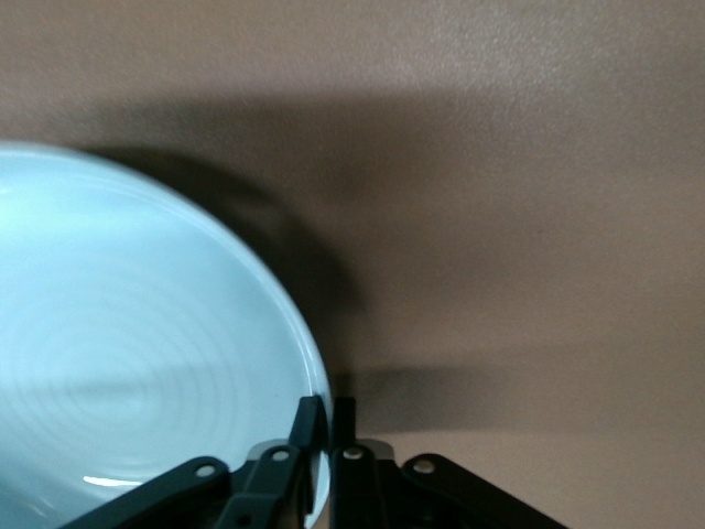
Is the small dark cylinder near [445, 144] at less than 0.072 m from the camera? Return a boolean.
I'd need a view that shows the small dark cylinder, and this one doesn't.

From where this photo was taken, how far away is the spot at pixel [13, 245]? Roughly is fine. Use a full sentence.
In this image, the depth of the spot at pixel [13, 245] is roughly 0.14 m.

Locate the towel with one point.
I don't see the towel anywhere in the frame.

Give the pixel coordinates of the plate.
[132, 342]

